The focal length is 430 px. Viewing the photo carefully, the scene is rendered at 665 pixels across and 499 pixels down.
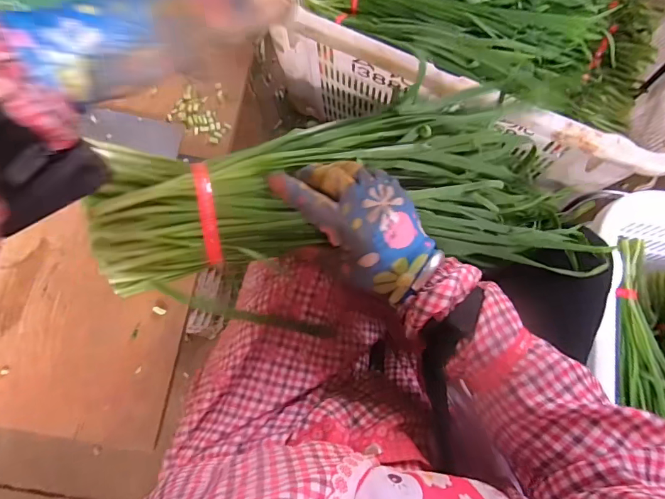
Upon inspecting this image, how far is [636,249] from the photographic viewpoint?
24.10 inches

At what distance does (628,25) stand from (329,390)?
0.863m

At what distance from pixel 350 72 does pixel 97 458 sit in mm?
824

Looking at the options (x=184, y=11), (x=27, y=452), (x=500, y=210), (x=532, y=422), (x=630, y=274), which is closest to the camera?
(x=184, y=11)

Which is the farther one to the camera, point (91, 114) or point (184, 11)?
point (91, 114)

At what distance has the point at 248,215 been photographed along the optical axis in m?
0.351

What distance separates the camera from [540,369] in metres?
0.325

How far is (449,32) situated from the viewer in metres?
0.709

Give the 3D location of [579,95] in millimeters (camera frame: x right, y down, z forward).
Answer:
(410, -255, 715)

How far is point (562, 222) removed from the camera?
437 mm

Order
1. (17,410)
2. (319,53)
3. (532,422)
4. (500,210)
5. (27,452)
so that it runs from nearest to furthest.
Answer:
(532,422) < (500,210) < (17,410) < (319,53) < (27,452)

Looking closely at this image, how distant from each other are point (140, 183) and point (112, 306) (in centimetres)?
28.7

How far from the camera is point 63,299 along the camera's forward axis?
56.2 cm

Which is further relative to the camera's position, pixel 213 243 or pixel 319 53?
pixel 319 53

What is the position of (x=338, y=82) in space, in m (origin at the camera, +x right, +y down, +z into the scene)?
(0.010, -0.280, 0.721)

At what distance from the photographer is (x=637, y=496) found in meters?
0.231

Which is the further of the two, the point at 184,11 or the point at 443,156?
the point at 443,156

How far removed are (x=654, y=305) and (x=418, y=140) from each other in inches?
20.87

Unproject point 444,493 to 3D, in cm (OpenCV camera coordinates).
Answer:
(7.3, 15.9, 28.1)

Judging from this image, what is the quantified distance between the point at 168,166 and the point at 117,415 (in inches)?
13.74

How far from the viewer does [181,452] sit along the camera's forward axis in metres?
0.387

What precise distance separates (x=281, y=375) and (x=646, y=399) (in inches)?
18.65

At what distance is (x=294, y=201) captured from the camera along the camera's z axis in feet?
1.109
